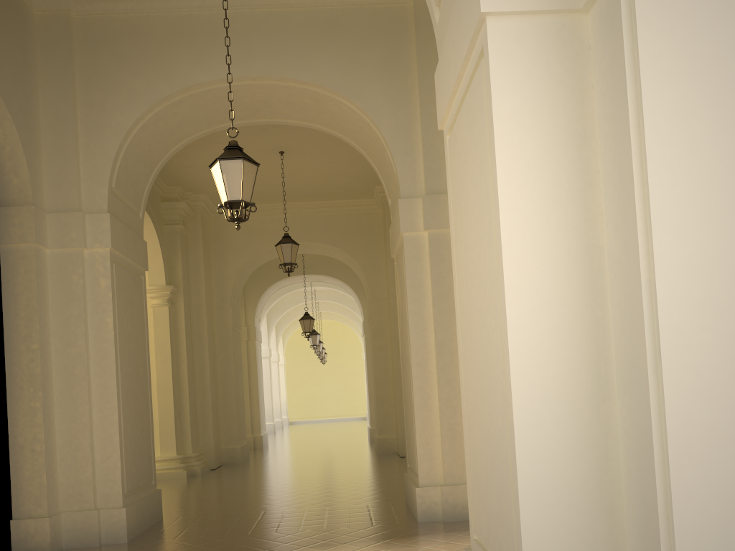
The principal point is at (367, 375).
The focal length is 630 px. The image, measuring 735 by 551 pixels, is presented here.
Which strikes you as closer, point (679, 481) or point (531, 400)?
point (679, 481)

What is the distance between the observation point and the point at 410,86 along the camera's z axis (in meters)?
7.88

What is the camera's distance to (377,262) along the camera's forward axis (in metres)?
16.4

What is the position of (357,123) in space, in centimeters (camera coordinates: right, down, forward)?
(-14, -336, 835)

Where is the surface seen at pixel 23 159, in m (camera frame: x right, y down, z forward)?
(-3.91, -2.46, 7.14)

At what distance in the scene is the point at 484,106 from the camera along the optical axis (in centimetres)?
348

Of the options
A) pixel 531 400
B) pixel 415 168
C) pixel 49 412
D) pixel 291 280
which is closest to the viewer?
pixel 531 400

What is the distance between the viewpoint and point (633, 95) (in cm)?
297

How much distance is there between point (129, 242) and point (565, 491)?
22.9ft

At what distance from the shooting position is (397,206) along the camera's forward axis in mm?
7981

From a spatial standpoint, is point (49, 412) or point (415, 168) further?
point (415, 168)

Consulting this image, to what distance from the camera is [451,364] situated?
7.69m

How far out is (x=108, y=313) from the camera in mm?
7641

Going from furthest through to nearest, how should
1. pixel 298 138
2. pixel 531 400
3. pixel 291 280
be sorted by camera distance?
pixel 291 280
pixel 298 138
pixel 531 400

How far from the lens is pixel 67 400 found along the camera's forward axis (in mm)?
7492

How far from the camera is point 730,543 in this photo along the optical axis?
2.89 meters

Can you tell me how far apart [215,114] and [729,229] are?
24.4ft

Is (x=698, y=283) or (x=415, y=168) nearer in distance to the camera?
(x=698, y=283)

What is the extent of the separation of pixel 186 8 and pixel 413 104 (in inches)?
119

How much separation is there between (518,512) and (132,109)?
7015 millimetres

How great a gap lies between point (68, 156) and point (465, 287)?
5.77 metres

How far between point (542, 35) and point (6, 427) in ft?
22.1

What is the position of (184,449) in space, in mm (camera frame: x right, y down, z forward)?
(-4164, 1675, 14272)
